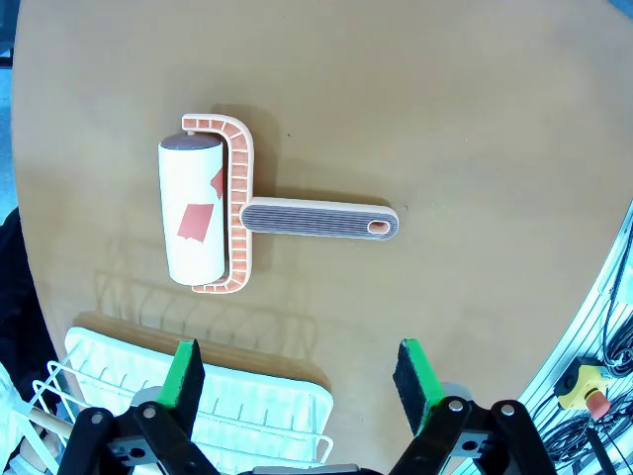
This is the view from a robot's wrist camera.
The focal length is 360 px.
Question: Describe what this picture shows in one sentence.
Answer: A lint roller lies on a brown tabletop near a white rack, with a pair of black and green gripper fingers at the bottom of the view.

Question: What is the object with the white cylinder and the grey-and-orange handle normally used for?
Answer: Removing lint from fabric

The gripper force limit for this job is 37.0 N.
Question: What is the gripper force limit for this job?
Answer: 37.0 N

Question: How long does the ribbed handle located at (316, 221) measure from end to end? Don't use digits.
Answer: Eleven centimetres.

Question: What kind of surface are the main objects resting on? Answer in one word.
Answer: Table

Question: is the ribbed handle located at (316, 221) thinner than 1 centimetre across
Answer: No.

